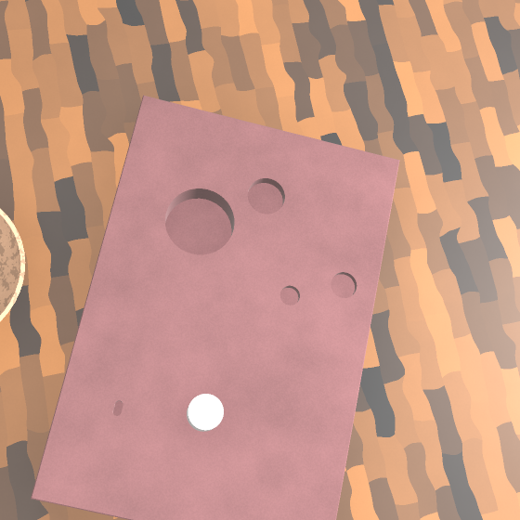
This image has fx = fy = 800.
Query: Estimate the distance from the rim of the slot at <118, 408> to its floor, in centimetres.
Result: 0.3 centimeters.
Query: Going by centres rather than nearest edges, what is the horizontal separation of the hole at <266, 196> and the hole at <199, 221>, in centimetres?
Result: 3.8 centimeters.
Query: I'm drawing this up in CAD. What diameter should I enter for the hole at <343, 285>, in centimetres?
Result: 1.4 centimeters.
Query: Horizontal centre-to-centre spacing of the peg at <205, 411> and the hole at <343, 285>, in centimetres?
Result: 9.9 centimeters.
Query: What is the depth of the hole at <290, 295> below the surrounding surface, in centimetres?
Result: 0.5 centimeters.
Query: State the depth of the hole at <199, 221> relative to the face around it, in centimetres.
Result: 1.6 centimeters.
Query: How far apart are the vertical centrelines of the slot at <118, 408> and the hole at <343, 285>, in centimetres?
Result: 13.1 centimeters.
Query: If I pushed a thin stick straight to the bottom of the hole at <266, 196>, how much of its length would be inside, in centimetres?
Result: 0.7 centimeters.
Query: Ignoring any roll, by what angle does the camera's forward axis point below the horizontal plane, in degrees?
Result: 74 deg.
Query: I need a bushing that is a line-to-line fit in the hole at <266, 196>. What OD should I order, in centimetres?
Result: 2.0 centimeters.
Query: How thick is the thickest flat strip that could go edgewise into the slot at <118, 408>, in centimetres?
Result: 0.4 centimeters.
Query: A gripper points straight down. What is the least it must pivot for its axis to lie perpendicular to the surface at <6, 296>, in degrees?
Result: 49 deg.
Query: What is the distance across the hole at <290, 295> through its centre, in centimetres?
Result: 1.0 centimeters.
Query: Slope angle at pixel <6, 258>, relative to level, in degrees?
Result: 40 deg.
